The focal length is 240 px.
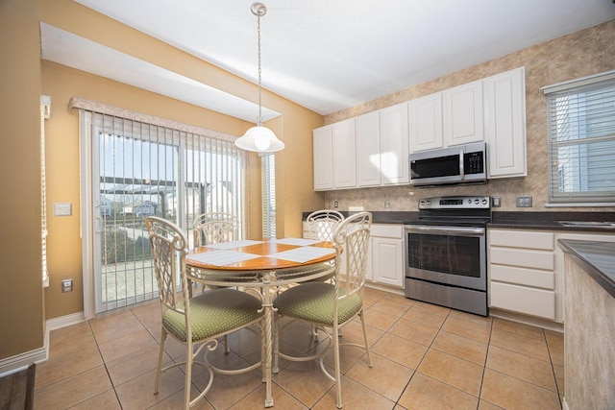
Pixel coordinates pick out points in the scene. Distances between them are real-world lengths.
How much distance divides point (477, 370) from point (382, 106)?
10.6ft

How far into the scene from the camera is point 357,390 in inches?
55.4

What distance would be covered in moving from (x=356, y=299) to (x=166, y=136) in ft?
9.18

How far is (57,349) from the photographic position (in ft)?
6.08

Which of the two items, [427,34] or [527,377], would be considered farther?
[427,34]

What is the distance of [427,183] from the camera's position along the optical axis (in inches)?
111

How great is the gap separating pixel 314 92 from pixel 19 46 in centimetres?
278

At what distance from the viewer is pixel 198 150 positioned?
3150mm

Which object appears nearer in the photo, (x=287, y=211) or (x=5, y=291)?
(x=5, y=291)

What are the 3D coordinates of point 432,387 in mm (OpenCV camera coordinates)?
(753, 1096, 1425)

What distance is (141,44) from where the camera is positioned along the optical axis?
2186 millimetres

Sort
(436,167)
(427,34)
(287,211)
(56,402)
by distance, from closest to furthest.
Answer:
(56,402) → (427,34) → (436,167) → (287,211)

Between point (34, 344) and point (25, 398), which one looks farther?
point (34, 344)

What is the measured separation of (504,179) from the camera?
2.56 meters

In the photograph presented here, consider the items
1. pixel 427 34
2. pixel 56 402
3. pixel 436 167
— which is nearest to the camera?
pixel 56 402

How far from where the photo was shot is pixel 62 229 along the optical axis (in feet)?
7.37

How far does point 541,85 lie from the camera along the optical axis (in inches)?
94.7

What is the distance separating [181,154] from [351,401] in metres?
3.03

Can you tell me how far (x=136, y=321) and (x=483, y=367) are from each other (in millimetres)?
2936

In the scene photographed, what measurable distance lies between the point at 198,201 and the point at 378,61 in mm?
2781

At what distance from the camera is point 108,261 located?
2453 millimetres

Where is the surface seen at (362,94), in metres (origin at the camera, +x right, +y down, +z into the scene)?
(0.81, -1.62, 3.47)

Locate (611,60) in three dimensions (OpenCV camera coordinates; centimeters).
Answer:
(272, -129, 212)
